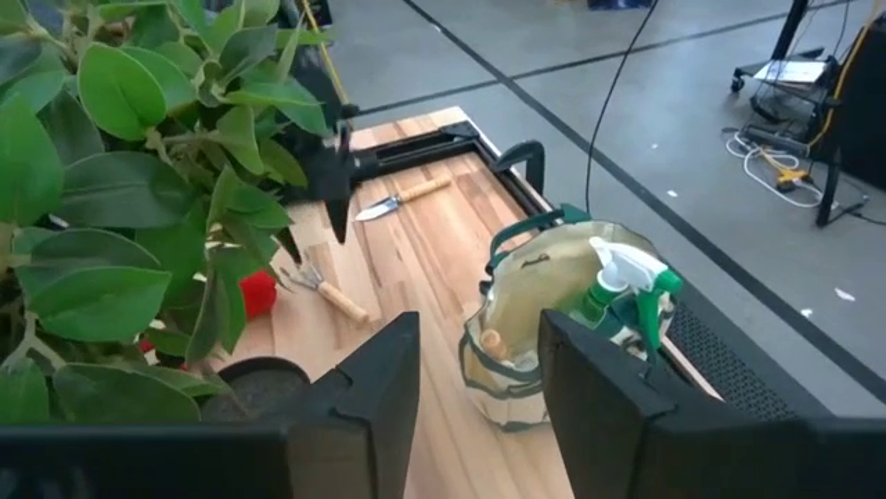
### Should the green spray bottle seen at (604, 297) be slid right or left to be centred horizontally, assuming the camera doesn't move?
left

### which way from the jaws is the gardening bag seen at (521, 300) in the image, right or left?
right

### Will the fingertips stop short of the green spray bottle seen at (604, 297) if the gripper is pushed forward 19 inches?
No.

